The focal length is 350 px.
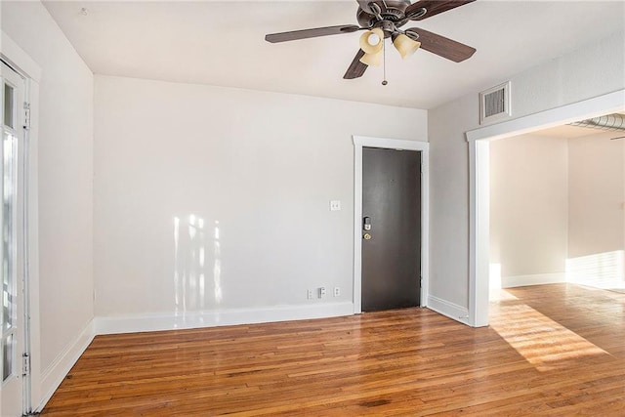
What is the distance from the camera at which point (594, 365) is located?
2.94 meters

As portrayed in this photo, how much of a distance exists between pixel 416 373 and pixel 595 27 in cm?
295

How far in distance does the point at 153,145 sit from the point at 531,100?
3.80 m

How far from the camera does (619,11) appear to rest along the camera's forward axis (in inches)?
92.9

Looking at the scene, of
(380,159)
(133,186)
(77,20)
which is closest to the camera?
(77,20)

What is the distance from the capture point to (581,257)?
620cm

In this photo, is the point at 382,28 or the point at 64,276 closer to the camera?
the point at 382,28

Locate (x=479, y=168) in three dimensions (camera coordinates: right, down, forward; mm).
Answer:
(1878, -452, 3936)

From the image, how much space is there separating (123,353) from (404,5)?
3478 mm

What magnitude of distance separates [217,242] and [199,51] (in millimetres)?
1947

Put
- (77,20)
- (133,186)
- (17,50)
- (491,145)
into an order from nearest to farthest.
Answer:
(17,50)
(77,20)
(133,186)
(491,145)

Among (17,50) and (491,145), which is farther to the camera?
(491,145)

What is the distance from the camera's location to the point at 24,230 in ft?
6.96

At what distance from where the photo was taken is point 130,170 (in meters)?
3.64

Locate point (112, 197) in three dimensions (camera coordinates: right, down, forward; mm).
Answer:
(-2055, -111, 3590)

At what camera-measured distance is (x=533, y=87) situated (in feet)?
10.8

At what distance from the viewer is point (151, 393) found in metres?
2.48

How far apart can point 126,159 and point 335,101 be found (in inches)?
97.4

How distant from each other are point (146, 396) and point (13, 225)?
1.41 m

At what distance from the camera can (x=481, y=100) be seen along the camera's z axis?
3887 mm

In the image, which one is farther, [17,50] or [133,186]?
[133,186]

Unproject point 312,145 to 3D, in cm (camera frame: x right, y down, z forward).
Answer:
(1, -77, 425)

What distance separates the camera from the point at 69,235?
2.84 m
